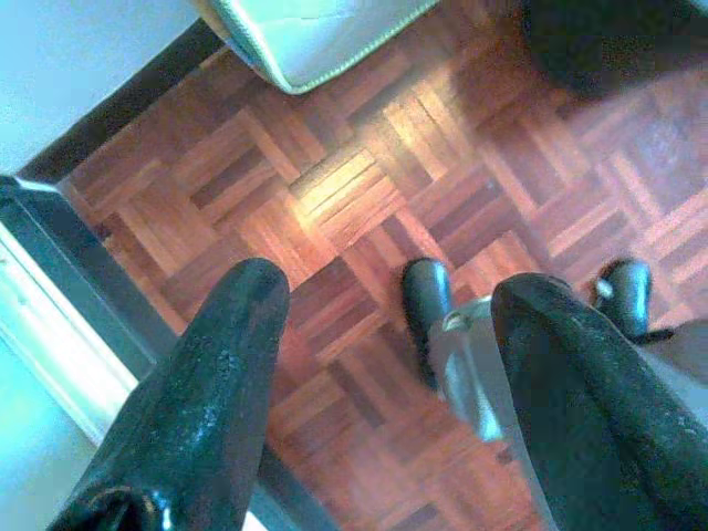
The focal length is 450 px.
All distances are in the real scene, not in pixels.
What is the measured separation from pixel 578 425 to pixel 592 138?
691 mm

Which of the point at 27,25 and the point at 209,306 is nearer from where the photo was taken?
the point at 209,306

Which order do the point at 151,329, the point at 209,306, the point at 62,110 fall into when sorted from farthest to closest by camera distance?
the point at 151,329 → the point at 62,110 → the point at 209,306

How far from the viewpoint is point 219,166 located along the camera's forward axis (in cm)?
64.6

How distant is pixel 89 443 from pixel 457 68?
2.207 ft

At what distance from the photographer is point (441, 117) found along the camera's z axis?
641 mm

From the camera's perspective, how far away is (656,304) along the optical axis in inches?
26.41

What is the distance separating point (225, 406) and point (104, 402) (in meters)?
0.590

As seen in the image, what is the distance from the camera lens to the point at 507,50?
0.630m

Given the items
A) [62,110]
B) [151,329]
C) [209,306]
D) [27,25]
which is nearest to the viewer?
[209,306]

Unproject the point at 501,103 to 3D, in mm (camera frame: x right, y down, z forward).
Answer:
(213, -231, 639)

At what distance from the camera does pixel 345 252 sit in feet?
2.161

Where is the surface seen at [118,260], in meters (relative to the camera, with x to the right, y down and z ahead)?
(-0.346, -0.006, 0.661)

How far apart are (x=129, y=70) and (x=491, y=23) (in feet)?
1.598

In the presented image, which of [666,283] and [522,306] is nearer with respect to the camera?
[522,306]

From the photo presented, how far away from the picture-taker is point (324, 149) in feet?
2.113

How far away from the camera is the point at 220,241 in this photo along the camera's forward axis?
0.659 m

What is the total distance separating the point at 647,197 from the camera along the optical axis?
2.147 feet

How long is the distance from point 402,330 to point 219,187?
33.9 centimetres

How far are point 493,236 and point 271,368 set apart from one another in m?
0.613

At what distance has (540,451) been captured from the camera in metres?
0.079

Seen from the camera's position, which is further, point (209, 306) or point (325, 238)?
point (325, 238)

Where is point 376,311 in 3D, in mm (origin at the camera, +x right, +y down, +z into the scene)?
(34, 70, 666)
